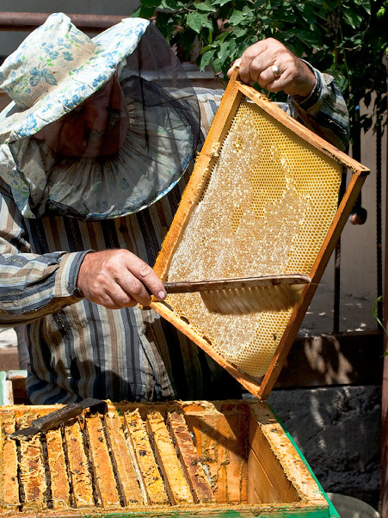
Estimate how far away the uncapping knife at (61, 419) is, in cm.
148.8
